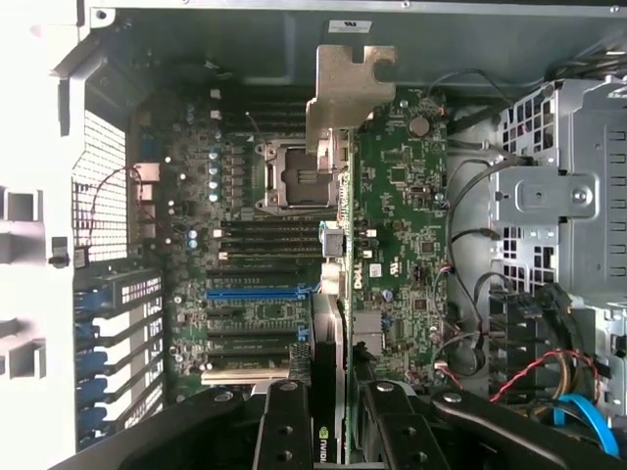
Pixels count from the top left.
Say the depth of the gpu @ 337,323. Give it in mm. Answer in JSON. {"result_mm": 138}
How far away from the viewer does the processor socket @ 294,178 sit (mm)? Answer in JSON. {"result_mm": 384}
What's the distance to the motherboard @ 402,196 from the camera position (mm)? Answer in JSON. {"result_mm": 391}
which of the metal drive cage @ 557,205 and the spot at 402,124 does the camera see from farther away
Answer in JSON. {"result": "spot at 402,124"}
how far the motherboard @ 402,196 from the spot at 141,369
Give it in mm. Answer in JSON. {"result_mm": 290}
What is the direct line distance between the processor socket @ 294,178 and the gpu @ 337,323 (mm)? Answer in JSON. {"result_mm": 263}
